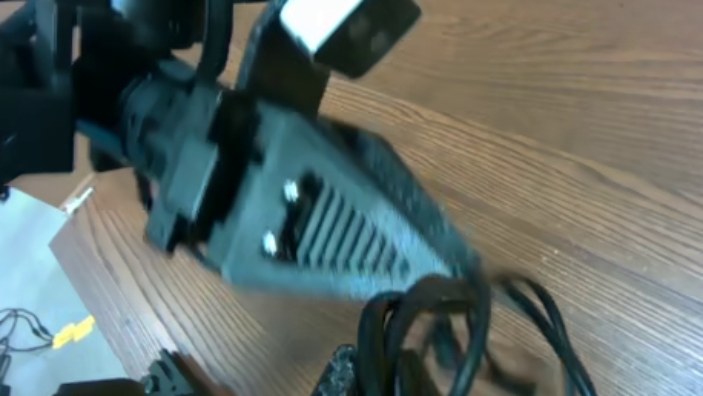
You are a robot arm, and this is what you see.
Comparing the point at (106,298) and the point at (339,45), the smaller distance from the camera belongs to the point at (339,45).
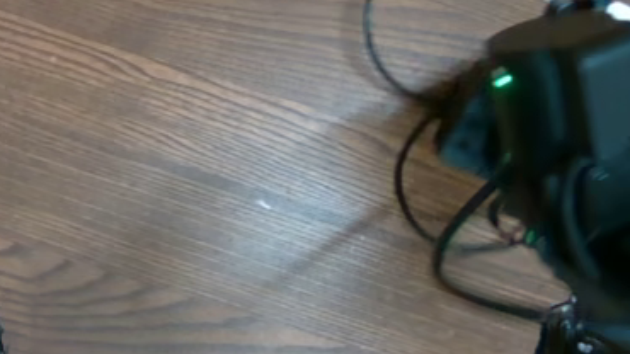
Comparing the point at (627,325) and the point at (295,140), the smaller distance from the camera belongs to the point at (627,325).
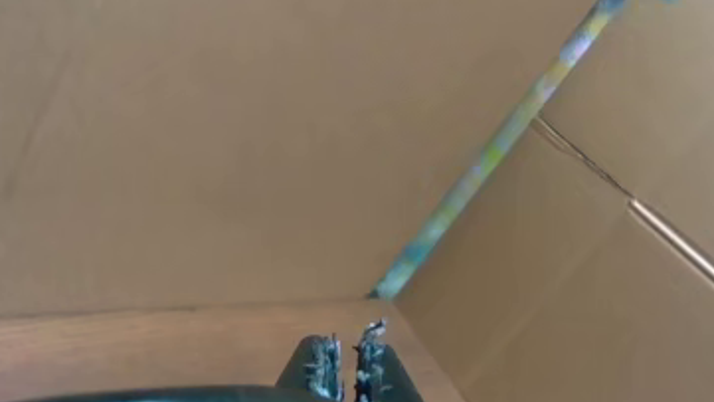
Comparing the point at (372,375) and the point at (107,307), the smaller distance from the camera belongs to the point at (372,375).
